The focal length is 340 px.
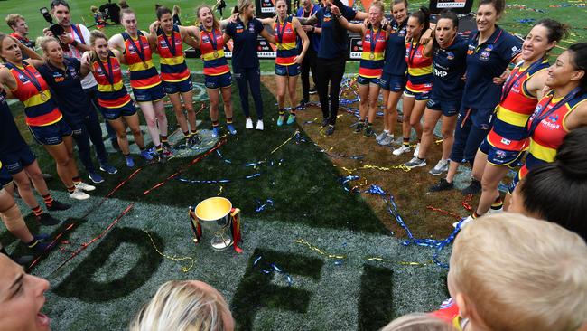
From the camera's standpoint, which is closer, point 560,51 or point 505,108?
point 505,108

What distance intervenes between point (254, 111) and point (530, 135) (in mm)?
6103

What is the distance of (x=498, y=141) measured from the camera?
13.1ft

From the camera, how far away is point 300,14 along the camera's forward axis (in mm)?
7605

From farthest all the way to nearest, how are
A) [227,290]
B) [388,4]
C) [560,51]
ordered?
[388,4], [560,51], [227,290]

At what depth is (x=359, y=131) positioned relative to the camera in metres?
7.22

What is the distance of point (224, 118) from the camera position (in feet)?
26.8

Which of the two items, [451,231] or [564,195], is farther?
[451,231]

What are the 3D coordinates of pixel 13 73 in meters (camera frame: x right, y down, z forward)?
(-3.75, -1.23, 4.55)

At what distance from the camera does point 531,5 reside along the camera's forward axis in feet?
52.2

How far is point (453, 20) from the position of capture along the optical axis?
4.57 meters

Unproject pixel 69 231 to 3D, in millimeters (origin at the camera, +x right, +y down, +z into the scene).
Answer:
(-3275, 969, 4949)

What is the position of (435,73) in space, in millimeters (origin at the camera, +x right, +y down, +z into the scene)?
(2104, -1356, 5016)

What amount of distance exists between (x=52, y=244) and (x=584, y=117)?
20.5 feet

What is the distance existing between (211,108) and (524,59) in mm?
5387

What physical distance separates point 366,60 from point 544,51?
3.07 metres

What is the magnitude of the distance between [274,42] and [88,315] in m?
5.65

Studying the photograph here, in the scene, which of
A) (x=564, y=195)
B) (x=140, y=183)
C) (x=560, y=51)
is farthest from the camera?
(x=560, y=51)

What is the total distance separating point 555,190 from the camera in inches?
66.4

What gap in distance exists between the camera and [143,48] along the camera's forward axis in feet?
19.1

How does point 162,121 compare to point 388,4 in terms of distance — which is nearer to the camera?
point 162,121

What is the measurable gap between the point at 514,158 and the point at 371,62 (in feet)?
10.3

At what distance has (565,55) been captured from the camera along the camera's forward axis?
2.99 metres
